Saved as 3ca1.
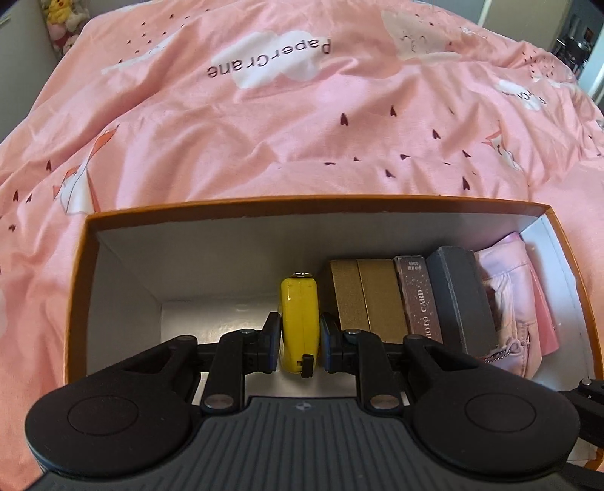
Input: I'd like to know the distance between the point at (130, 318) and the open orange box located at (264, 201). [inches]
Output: 4.2 inches
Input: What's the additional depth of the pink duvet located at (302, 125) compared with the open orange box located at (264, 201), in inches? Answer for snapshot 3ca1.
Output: 6.5 inches
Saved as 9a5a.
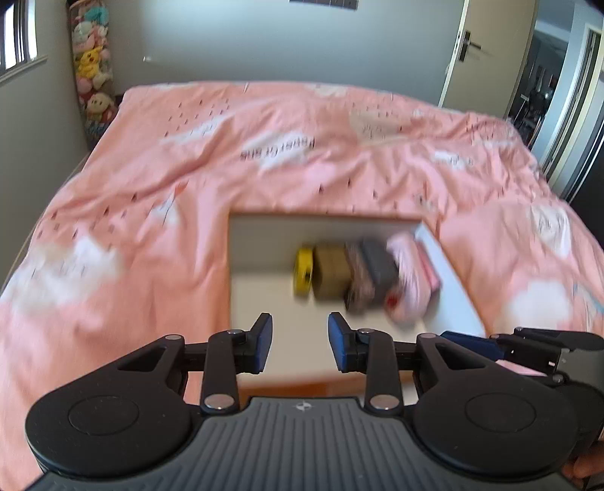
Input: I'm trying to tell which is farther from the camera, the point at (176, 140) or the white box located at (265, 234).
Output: the point at (176, 140)
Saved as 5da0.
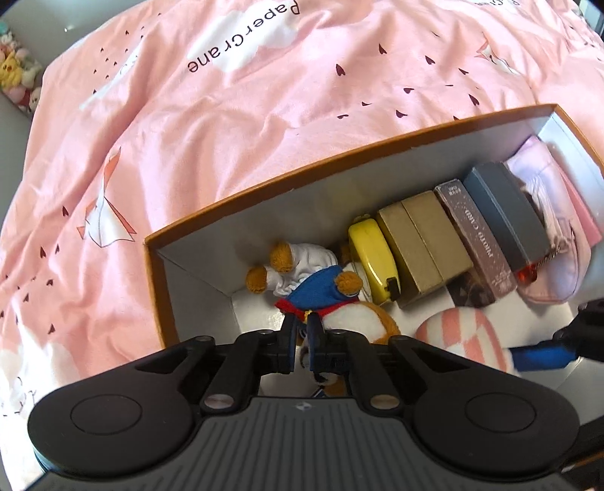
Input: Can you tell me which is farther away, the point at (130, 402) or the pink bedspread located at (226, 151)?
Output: the pink bedspread located at (226, 151)
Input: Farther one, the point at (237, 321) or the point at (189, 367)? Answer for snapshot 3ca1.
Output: the point at (237, 321)
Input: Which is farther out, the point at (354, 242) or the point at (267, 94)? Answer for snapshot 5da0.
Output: the point at (267, 94)
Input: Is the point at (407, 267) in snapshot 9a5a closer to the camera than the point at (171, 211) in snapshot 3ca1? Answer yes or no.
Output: no
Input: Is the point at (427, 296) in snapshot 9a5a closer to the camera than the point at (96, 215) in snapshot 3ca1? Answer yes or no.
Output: no
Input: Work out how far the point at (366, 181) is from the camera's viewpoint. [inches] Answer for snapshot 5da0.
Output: 5.7 inches
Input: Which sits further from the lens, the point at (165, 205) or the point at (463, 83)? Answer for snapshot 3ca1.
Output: the point at (463, 83)
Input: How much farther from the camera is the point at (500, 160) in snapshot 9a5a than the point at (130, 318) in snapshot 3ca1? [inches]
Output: 24.5 inches
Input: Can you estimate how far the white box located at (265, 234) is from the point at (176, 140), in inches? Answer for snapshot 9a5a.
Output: 17.5 inches
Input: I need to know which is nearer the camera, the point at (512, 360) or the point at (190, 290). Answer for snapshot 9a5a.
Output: the point at (512, 360)
